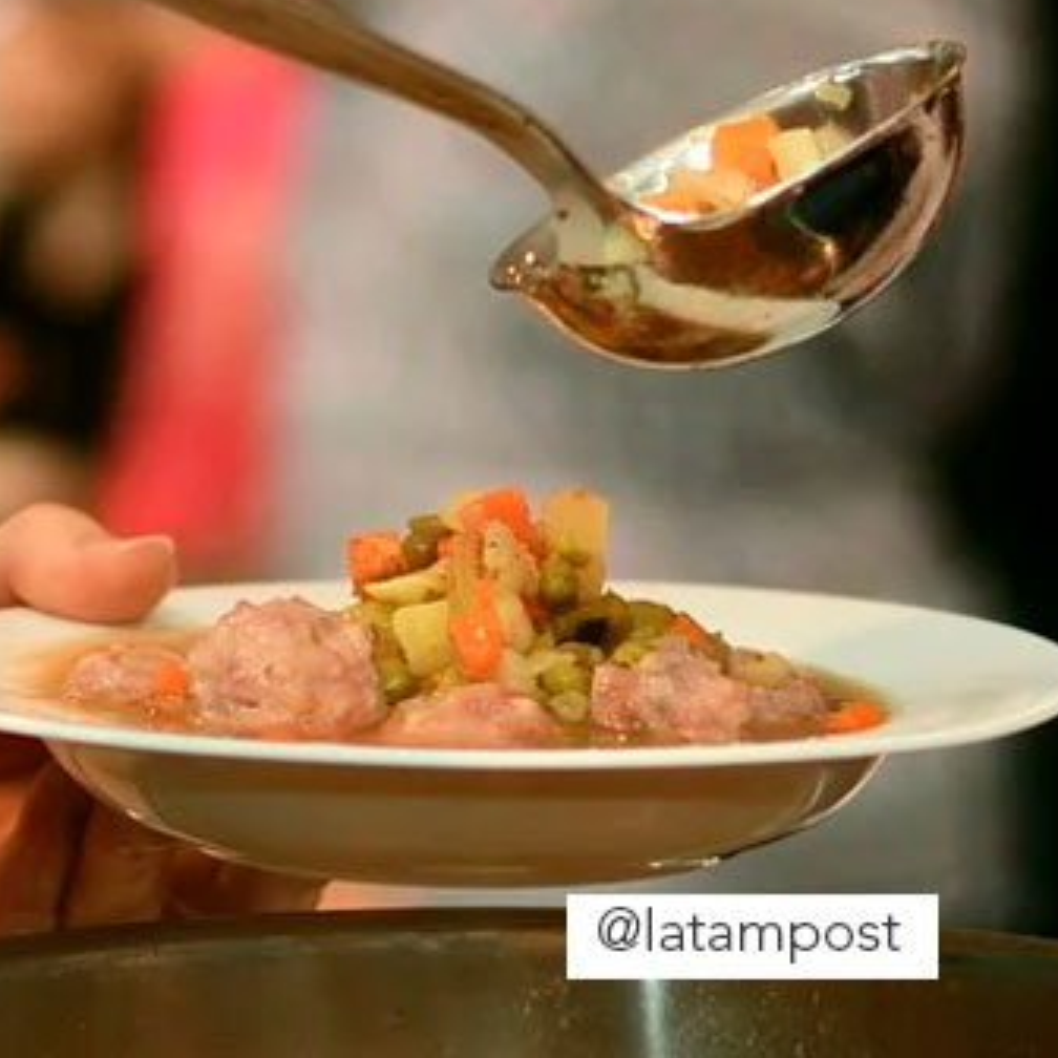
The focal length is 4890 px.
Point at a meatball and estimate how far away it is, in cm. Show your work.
Location: (288, 672)
Endpoints: (190, 662), (376, 684)
Size in pixels = √((376 - 190)² + (684 - 662)²) = 187 px
Actual size ≈ 3.7 cm
Depth = focal length · actual size / size in pixels = 4890 · 3.7 / 187 = 96.8 cm
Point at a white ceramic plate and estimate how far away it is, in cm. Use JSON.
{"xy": [492, 782], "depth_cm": 89.1}
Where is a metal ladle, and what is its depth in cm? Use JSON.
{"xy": [602, 221], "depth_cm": 98.0}
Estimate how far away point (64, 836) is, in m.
1.023
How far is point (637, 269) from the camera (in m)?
0.981
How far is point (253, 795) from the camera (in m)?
0.907
